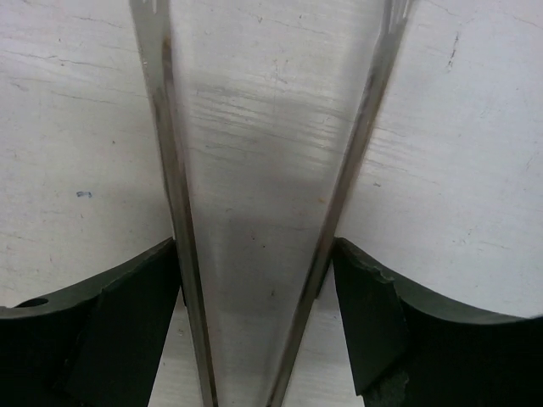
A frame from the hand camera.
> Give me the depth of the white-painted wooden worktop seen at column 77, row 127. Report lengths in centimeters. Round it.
approximately 14 centimeters
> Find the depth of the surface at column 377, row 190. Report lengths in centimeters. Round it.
approximately 15 centimeters
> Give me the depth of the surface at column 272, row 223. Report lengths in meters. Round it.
approximately 0.15 meters
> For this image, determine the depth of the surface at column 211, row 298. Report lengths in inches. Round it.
approximately 6 inches
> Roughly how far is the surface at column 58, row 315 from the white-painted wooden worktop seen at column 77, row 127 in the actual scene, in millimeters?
approximately 103 millimeters
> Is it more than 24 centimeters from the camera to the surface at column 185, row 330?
no
